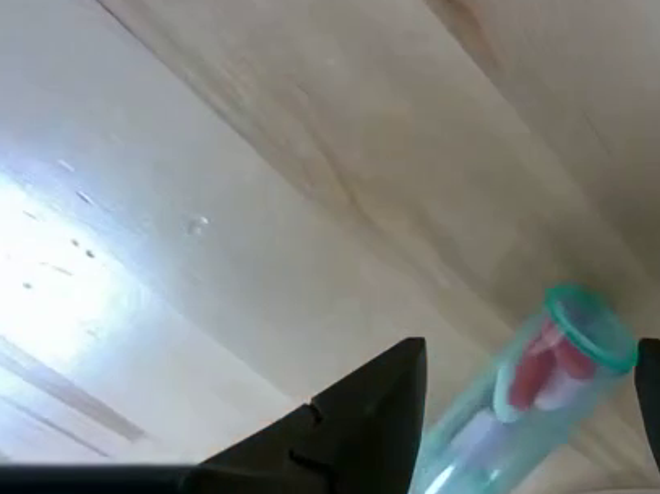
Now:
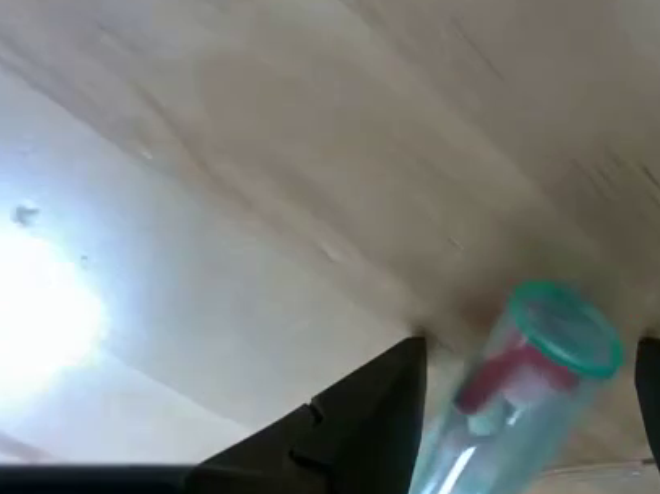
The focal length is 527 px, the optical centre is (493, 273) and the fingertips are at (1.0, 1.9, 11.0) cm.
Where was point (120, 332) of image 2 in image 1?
[230, 321]
